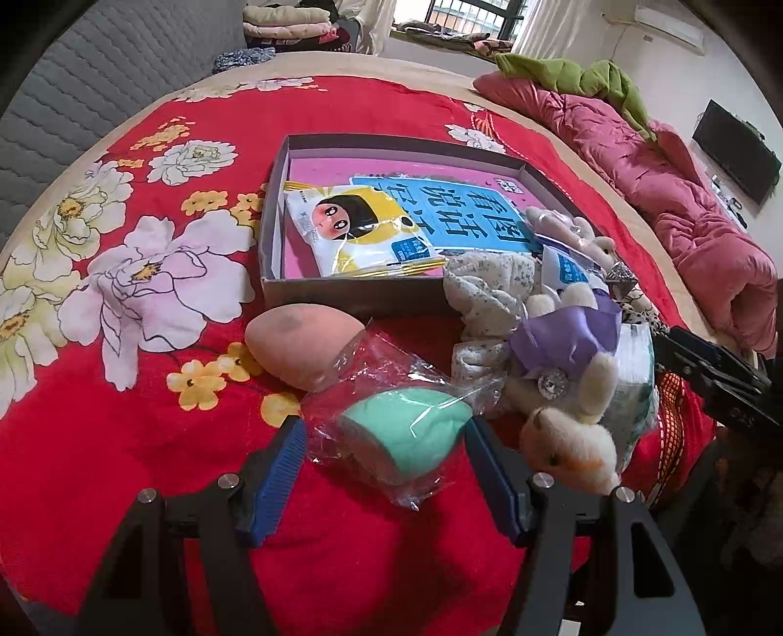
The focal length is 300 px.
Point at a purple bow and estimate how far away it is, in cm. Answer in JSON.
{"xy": [563, 336], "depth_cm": 11.6}
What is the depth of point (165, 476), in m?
0.099
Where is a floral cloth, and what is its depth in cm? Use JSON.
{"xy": [490, 294], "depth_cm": 13.4}
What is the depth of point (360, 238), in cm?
16.9
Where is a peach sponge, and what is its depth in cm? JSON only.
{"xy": [301, 343], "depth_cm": 11.8}
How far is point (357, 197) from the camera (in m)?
0.188
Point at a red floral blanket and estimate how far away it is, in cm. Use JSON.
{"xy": [147, 274], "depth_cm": 13.5}
